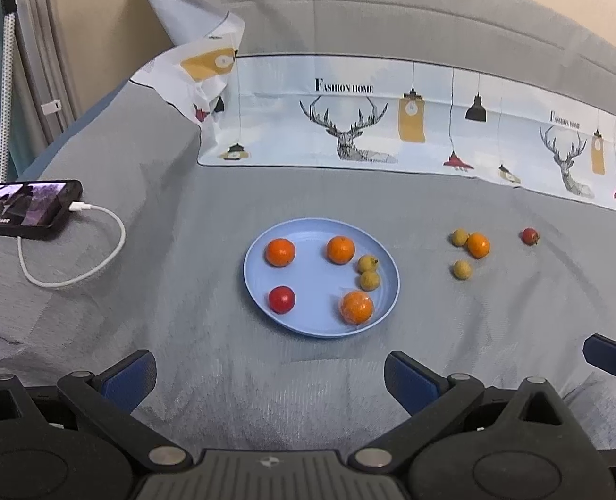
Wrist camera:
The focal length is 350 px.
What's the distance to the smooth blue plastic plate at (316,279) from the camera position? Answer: about 45.5 cm
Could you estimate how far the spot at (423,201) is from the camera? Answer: about 61.0 cm
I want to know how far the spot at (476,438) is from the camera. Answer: about 6.2 cm
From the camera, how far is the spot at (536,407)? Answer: about 7.9 cm
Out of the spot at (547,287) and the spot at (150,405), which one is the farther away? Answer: the spot at (547,287)
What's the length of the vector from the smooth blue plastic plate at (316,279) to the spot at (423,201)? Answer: about 28.3 cm
